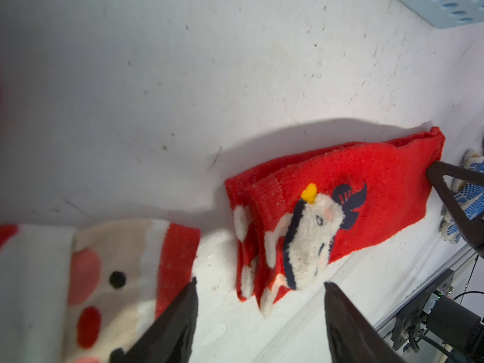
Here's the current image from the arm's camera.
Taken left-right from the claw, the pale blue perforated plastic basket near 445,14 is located 12 centimeters right.
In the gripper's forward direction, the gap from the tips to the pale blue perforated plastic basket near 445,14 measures 11 centimeters.
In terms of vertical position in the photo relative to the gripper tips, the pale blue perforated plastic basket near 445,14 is further up.
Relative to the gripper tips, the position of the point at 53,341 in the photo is lower.
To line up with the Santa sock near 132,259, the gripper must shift left.
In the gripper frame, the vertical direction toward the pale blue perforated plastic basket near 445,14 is up.
